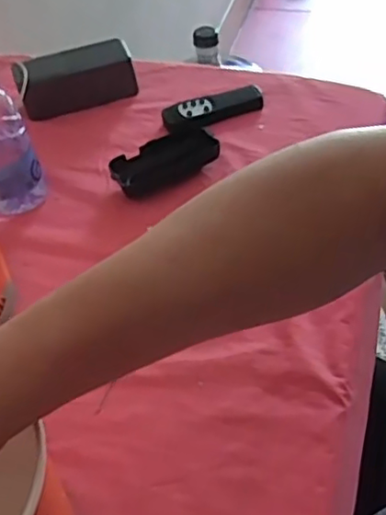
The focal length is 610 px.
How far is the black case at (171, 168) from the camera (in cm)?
62.1
